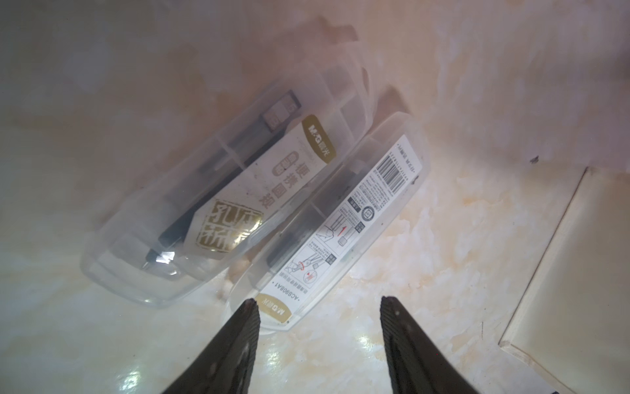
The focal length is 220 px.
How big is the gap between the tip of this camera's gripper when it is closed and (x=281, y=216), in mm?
43

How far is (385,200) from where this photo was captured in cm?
12.0

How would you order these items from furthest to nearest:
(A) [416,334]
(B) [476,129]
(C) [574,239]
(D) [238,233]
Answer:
(C) [574,239] → (B) [476,129] → (D) [238,233] → (A) [416,334]

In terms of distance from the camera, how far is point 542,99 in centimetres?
18.0

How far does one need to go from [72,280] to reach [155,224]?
45 mm

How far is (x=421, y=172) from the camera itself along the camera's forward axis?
12.5 centimetres

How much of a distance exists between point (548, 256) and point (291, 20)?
361 millimetres

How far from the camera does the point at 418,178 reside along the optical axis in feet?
0.411

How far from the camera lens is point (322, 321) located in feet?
0.504

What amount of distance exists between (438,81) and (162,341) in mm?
207

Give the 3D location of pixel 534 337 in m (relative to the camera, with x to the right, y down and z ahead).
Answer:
(0.264, 0.169, 0.267)

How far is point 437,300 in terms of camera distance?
8.12 inches

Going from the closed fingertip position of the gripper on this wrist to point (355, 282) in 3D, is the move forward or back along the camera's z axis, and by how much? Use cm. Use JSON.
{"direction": "forward", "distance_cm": 6.0}

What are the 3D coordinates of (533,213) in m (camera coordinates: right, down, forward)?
(0.226, 0.024, 0.230)

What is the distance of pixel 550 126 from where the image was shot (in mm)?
196

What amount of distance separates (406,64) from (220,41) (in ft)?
0.315

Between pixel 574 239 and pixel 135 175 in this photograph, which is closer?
pixel 135 175

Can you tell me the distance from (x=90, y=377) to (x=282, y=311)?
9.5 cm

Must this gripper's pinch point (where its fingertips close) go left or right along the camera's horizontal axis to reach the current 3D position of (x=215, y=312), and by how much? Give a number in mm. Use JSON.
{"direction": "left", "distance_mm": 56}

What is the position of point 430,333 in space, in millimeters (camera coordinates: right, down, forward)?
(112, 134, 218)

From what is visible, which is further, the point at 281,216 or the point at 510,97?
the point at 510,97

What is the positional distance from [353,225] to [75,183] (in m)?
0.118

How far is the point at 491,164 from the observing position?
178 mm

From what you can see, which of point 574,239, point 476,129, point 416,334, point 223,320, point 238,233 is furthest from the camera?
point 574,239

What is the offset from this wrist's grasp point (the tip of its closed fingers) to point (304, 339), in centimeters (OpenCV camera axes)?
(-0.9, 4.6, 5.6)

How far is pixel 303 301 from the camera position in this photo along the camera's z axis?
0.390 ft

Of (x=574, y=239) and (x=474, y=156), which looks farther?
(x=574, y=239)
